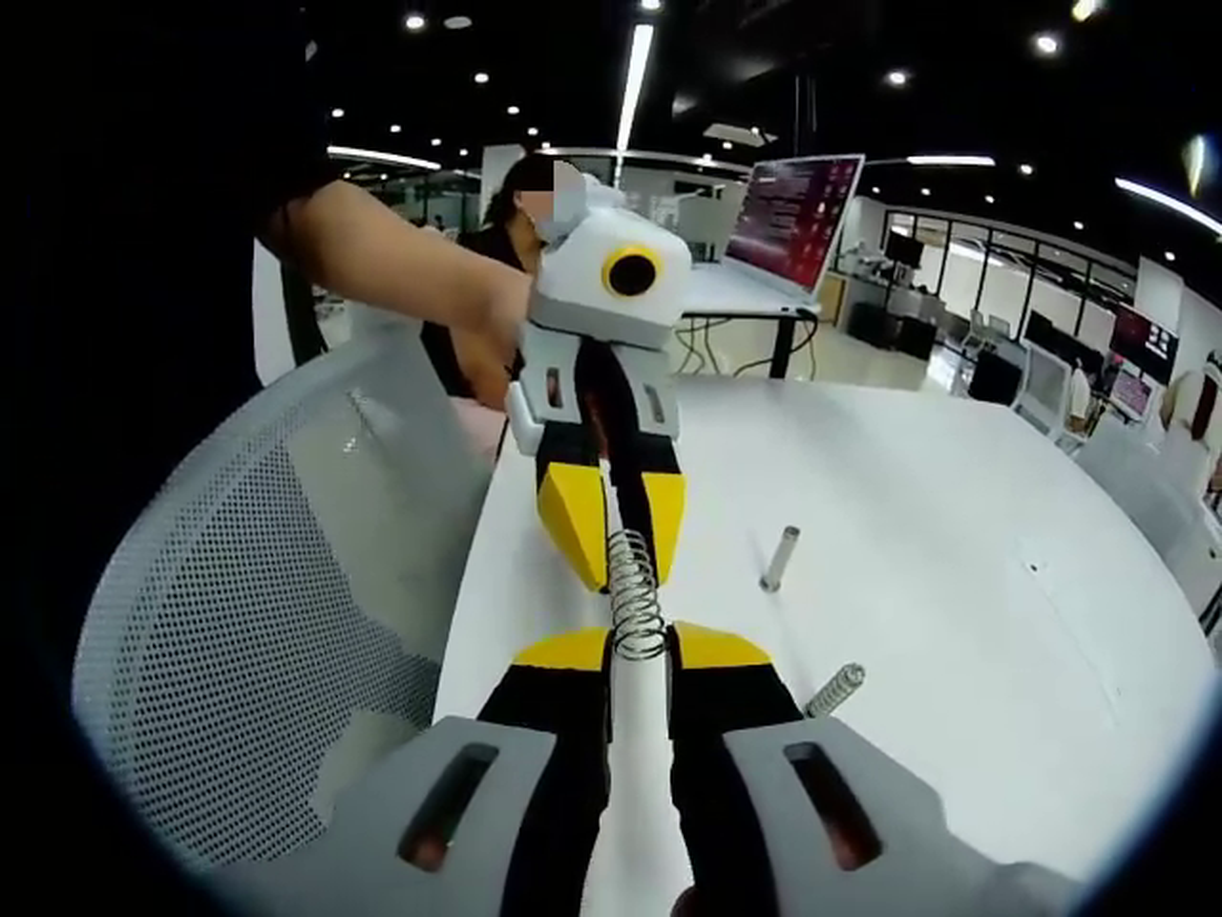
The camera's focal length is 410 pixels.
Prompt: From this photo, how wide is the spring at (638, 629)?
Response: Approximately 16 millimetres.

